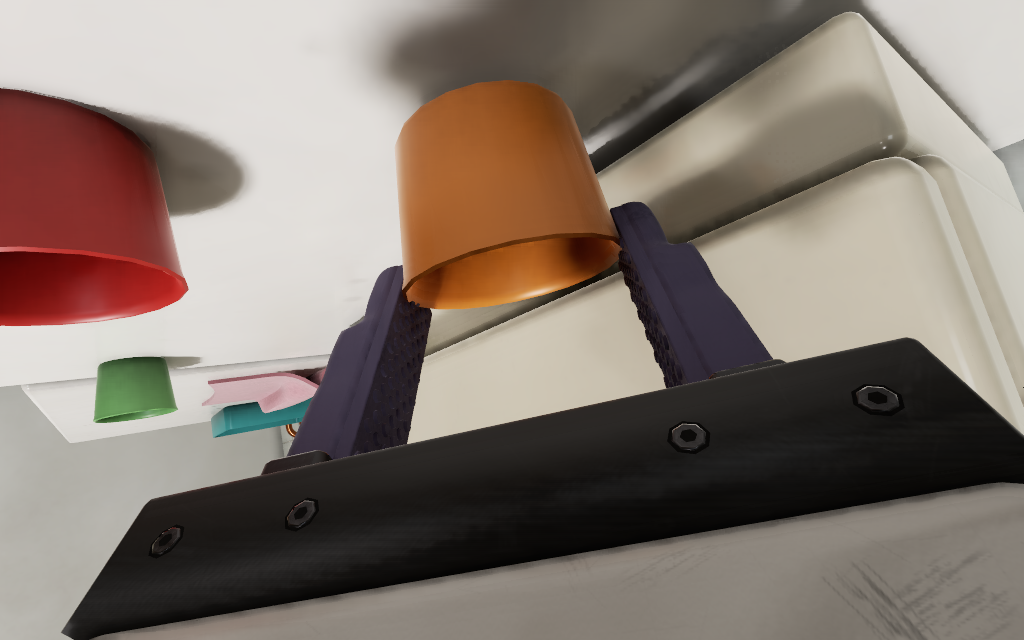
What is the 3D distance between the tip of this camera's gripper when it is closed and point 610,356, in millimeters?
54

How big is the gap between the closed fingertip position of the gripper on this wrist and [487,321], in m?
0.120

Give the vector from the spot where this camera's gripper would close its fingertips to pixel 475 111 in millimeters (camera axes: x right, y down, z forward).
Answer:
(-10, -34, -31)

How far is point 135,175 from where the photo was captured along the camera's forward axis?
0.460 feet

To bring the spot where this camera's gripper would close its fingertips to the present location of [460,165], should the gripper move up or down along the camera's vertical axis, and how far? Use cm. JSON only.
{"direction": "up", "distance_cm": 2.0}

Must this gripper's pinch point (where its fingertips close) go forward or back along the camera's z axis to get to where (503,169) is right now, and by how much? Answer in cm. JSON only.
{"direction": "back", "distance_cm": 3.5}

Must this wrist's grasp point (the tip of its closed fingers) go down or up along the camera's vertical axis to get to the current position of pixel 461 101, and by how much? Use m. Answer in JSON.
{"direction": "up", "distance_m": 0.037}

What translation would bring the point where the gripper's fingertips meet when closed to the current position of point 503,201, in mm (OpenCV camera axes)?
(-3, -10, -38)

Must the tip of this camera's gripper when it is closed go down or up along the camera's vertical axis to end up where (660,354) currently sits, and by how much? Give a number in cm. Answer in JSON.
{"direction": "down", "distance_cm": 2.4}

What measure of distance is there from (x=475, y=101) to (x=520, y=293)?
6.7 cm

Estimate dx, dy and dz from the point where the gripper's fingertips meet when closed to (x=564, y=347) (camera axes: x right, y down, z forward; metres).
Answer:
(0.020, 0.028, 0.045)

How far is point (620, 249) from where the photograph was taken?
13.5 centimetres

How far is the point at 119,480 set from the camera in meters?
1.648

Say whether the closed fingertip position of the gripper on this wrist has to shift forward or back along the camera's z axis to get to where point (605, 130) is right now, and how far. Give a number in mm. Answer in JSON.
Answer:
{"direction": "forward", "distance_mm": 53}

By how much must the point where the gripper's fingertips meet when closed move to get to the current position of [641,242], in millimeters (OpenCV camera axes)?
(31, -2, -31)

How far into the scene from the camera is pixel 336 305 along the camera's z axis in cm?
37.6

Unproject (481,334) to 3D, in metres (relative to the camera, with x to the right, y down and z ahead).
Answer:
(-0.015, 0.007, 0.244)

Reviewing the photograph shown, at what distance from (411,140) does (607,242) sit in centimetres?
6.1

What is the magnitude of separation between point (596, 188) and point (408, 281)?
0.179 feet

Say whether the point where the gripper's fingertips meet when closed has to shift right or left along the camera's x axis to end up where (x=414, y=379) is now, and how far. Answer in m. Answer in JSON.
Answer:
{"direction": "left", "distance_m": 0.027}
